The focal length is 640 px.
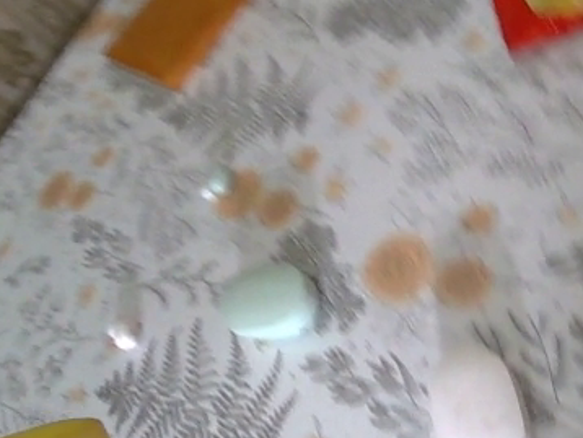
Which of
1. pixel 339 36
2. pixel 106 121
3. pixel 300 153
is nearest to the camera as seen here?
pixel 300 153

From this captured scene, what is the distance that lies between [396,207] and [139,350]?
199 mm

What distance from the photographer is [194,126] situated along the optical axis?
0.53 metres

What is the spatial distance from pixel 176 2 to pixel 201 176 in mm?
209

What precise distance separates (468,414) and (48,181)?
1.526 feet

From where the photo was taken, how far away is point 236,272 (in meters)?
0.42

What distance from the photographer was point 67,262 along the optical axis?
0.53m

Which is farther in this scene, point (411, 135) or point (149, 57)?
point (149, 57)

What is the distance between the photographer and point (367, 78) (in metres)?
0.44

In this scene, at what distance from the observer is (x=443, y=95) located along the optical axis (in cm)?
39.8

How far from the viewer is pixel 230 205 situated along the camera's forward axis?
0.46 meters

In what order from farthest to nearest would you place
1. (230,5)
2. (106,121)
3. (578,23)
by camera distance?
(106,121) → (230,5) → (578,23)

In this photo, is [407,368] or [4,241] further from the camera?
[4,241]

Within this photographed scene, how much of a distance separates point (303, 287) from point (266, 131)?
0.516ft

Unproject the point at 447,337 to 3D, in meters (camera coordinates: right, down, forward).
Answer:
(0.080, 0.061, 0.323)

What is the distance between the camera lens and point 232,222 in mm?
450

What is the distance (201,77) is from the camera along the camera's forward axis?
555mm

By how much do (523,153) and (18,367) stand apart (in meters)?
0.40

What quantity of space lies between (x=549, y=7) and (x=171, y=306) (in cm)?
31.0

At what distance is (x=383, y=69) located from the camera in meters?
0.44

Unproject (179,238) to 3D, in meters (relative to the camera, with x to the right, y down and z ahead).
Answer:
(-0.079, 0.014, 0.472)

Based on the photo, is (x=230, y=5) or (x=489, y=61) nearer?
(x=489, y=61)

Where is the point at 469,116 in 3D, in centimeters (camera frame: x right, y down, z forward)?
(10.9, -6.3, 38.0)
